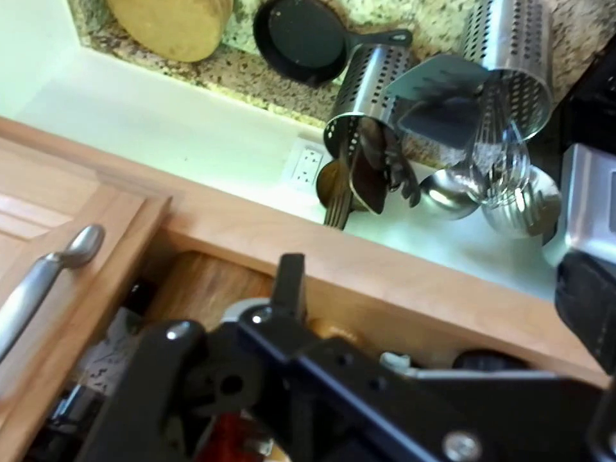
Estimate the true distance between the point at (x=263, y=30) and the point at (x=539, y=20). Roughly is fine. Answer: That's roughly 0.42 m.
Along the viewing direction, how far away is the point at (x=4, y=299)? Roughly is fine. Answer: Roughly 0.26 m from the viewpoint.
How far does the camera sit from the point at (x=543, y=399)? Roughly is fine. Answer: Maybe 0.09 m.
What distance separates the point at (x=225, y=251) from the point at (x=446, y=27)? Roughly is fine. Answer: About 0.55 m apart.
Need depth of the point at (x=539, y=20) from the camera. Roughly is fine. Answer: Close to 0.58 m.
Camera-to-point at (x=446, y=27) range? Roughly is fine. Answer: I'd estimate 0.68 m.
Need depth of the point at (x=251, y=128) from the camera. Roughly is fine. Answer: Its depth is about 0.78 m.
